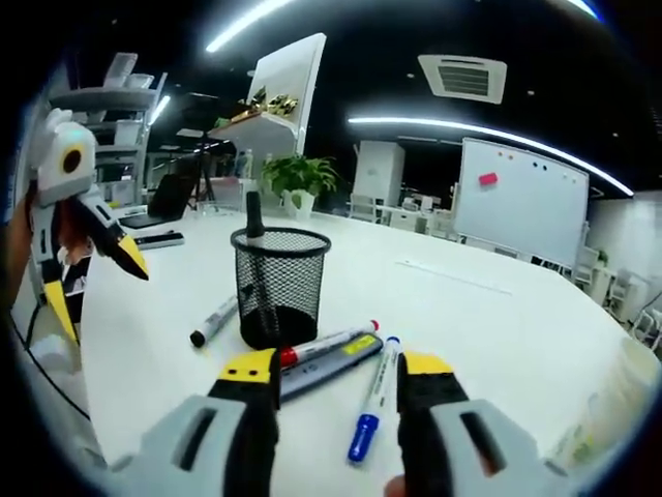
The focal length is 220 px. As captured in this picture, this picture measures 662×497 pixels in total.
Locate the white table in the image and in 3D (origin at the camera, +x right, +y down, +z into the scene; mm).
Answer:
(497, 311), at (271, 107, 295)

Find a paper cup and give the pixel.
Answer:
(610, 399)

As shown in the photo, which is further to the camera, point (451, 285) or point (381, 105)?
point (381, 105)

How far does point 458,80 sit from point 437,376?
2.77m

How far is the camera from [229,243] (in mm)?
486

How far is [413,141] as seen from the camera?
479.0cm

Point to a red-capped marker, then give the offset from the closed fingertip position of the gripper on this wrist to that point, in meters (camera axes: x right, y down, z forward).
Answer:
[329,344], offset (-0.021, 0.030, 0.056)

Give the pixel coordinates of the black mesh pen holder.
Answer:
[279,287]

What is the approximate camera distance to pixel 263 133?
117.2 centimetres

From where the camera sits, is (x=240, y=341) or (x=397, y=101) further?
(x=397, y=101)

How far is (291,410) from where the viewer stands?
11.8cm

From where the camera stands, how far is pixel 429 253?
25.76 inches

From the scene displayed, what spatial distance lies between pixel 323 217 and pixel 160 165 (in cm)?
667.5

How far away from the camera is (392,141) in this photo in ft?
15.66

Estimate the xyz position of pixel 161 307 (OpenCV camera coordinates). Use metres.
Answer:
(-0.216, 0.070, 0.191)

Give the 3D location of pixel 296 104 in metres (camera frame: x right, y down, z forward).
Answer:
(-0.273, -0.905, 1.124)

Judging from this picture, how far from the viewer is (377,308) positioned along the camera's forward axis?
287 millimetres

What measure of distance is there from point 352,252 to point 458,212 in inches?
35.30

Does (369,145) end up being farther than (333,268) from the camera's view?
Yes

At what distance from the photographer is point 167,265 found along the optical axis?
30.0cm

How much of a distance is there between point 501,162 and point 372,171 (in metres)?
4.48
